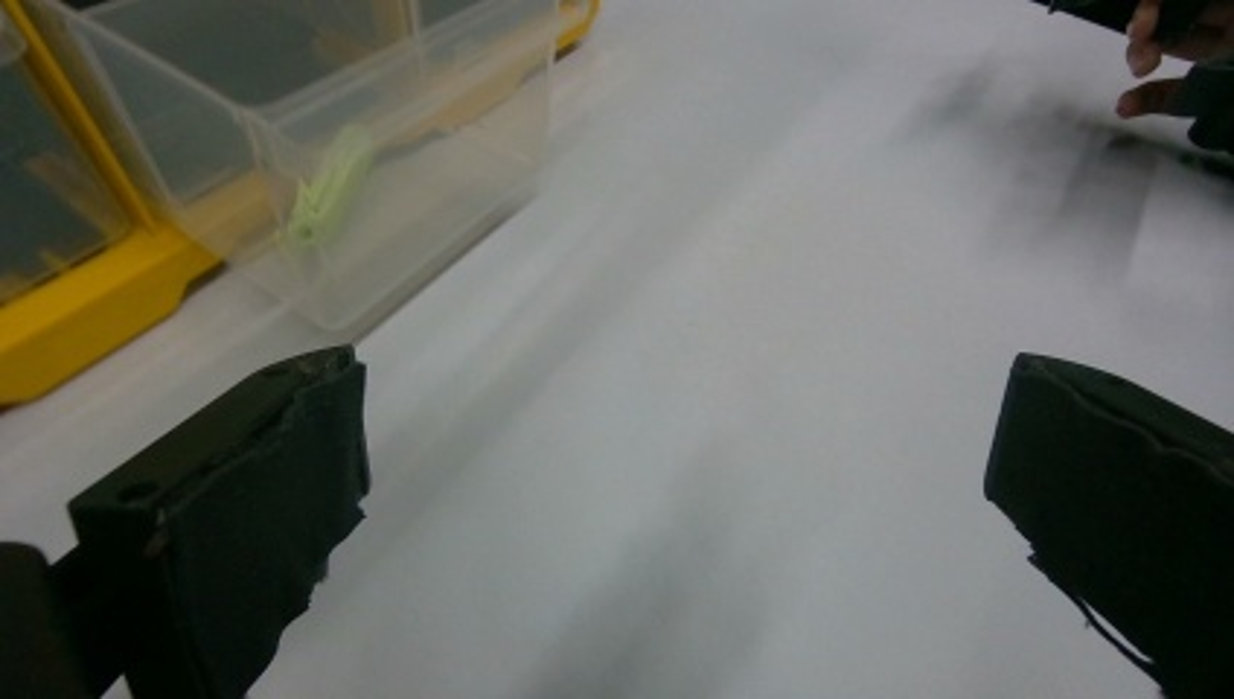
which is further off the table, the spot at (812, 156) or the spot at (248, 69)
The spot at (248, 69).

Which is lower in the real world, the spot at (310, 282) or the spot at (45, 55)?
The spot at (310, 282).

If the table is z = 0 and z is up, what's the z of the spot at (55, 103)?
0.071 meters.

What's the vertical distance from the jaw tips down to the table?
0.096 meters.

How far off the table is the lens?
0.188 meters.

